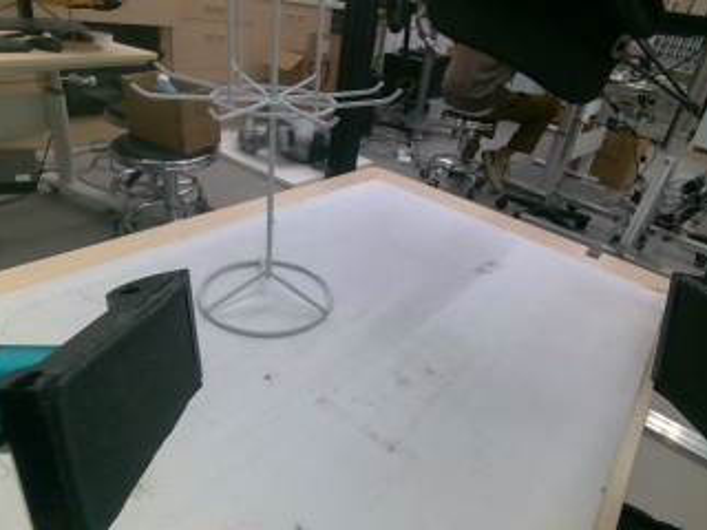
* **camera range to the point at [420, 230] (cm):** 71
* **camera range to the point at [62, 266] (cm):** 51
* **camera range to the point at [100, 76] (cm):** 215
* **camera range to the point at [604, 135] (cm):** 327
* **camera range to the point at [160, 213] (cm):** 185
